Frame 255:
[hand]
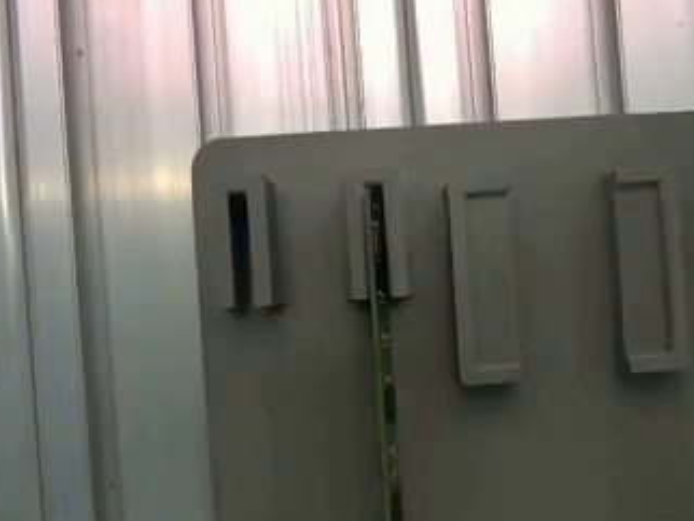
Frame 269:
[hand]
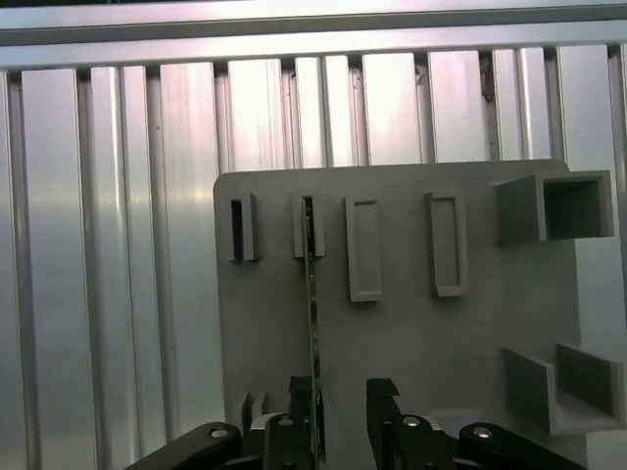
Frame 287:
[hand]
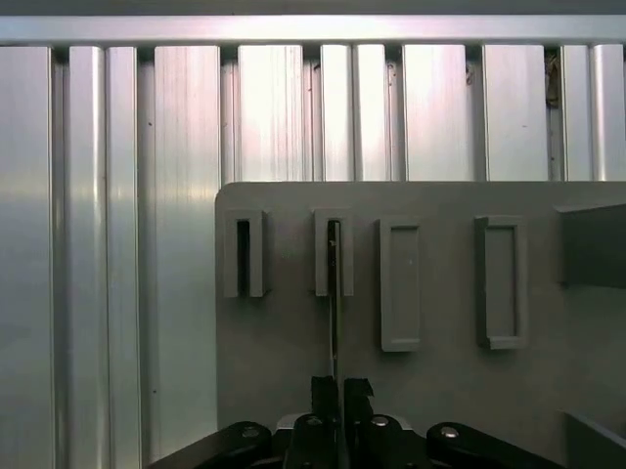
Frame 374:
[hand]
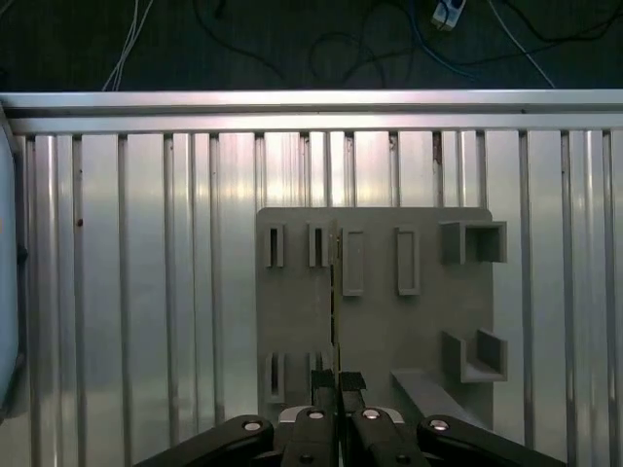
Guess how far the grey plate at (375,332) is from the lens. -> approx. 33.2 cm
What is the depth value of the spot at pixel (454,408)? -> approx. 25.2 cm
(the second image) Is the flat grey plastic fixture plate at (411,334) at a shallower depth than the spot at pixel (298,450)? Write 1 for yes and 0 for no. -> 0
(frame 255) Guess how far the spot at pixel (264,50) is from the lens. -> approx. 26.0 cm
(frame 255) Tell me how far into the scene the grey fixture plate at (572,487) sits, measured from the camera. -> approx. 24.3 cm
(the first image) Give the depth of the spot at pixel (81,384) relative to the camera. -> approx. 25.7 cm
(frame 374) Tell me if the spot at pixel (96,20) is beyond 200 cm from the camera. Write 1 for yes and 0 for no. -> 0
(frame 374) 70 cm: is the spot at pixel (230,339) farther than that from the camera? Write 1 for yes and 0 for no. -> 0
